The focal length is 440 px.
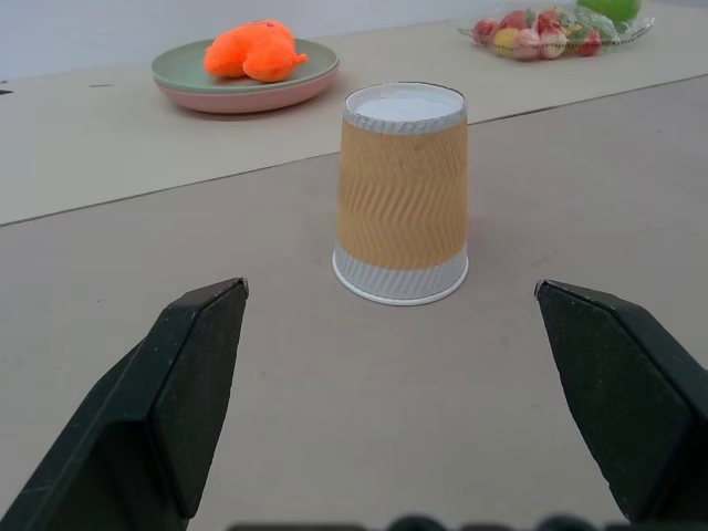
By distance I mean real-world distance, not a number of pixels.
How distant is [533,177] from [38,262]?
12.71 inches

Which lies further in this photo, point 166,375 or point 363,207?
point 363,207

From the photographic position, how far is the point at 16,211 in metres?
0.304

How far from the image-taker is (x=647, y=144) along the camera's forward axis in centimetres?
34.0

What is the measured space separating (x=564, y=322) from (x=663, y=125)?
38.0cm

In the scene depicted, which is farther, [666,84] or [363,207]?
[666,84]

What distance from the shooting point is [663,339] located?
0.224 feet

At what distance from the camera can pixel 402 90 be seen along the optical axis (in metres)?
0.202

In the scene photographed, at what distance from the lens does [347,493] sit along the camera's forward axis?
0.142 m

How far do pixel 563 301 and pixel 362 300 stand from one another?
137 mm

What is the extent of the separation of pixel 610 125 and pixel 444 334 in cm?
29.3

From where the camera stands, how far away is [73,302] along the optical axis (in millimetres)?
226

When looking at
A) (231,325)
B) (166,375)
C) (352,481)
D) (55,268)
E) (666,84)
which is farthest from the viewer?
(666,84)

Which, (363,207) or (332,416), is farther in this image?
(363,207)

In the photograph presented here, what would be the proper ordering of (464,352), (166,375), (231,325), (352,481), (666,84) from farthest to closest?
(666,84) → (464,352) → (352,481) → (231,325) → (166,375)

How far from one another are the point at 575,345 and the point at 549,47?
552 mm

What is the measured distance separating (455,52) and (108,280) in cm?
52.6

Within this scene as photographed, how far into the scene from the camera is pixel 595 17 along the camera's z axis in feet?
1.780

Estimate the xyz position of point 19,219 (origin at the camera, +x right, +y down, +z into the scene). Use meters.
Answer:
(-0.231, -0.033, 0.295)

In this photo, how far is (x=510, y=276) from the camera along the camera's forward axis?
22.6 cm

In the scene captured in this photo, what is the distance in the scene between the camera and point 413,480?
14.4 cm

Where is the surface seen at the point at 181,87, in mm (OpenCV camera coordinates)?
(-161, -167, 401)

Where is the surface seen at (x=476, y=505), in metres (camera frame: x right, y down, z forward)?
(0.038, 0.075, 0.136)
